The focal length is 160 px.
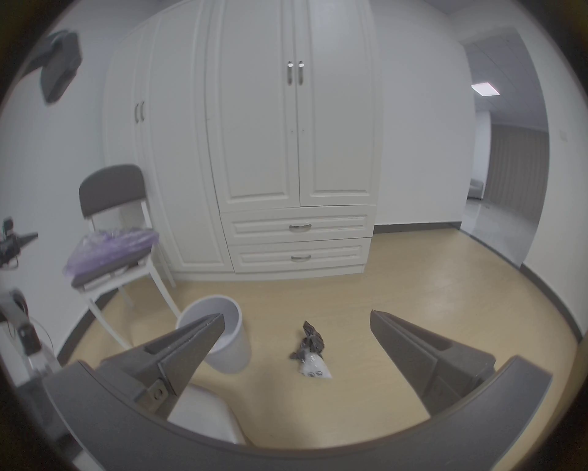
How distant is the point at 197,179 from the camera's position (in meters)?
0.66

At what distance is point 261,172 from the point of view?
0.67m

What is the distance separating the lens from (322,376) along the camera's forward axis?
1.408 ft

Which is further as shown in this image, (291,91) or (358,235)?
(358,235)

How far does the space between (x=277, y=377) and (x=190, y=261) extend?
0.79 meters

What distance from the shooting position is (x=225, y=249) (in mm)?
839

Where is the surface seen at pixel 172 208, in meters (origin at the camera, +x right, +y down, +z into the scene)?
(-0.649, -0.146, 0.717)

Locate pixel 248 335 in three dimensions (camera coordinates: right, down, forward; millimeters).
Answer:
(-203, 441, 623)

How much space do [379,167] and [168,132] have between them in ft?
3.37

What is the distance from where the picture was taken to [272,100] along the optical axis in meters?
0.53

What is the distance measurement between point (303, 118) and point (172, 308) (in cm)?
100.2

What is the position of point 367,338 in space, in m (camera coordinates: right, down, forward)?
(0.315, 0.437, 0.571)

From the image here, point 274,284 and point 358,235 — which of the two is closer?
point 358,235

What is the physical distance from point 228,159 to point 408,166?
142.2cm

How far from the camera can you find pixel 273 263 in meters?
0.89

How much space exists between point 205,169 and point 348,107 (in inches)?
27.20

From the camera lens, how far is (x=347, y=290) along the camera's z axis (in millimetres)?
842

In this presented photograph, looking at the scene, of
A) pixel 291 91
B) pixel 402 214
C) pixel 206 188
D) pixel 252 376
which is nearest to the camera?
pixel 252 376

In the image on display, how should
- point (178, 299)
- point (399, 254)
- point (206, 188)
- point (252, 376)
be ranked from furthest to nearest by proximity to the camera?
1. point (399, 254)
2. point (178, 299)
3. point (206, 188)
4. point (252, 376)

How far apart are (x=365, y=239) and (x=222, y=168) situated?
0.81 meters

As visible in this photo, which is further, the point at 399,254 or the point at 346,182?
the point at 399,254

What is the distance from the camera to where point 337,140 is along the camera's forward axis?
61.7cm

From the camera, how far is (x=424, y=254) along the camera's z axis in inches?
42.22
